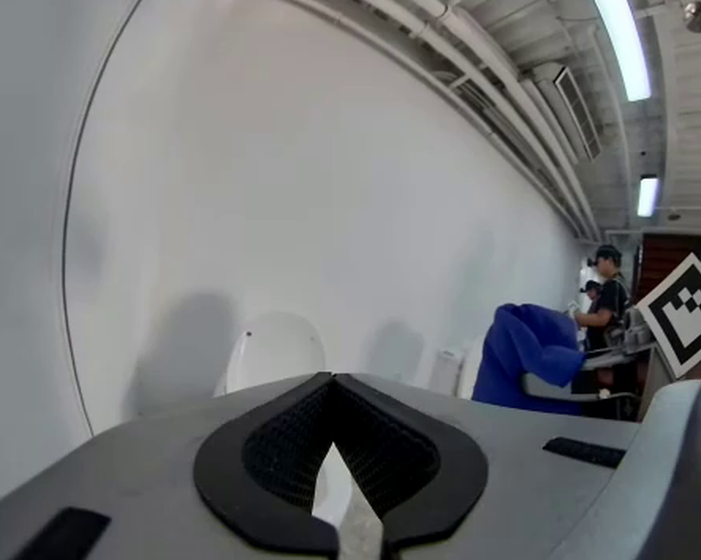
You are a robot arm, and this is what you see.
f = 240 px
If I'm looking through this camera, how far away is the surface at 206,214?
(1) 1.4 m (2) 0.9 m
(2)
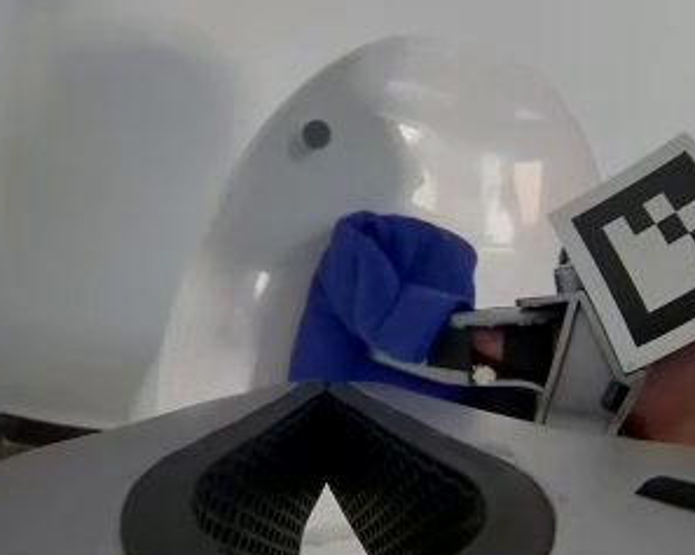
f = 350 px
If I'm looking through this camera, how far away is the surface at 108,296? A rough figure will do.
0.5 m
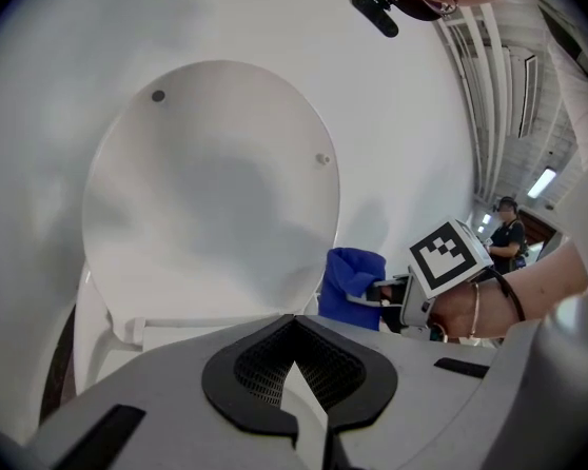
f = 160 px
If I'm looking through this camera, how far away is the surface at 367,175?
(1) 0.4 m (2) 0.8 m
(2)
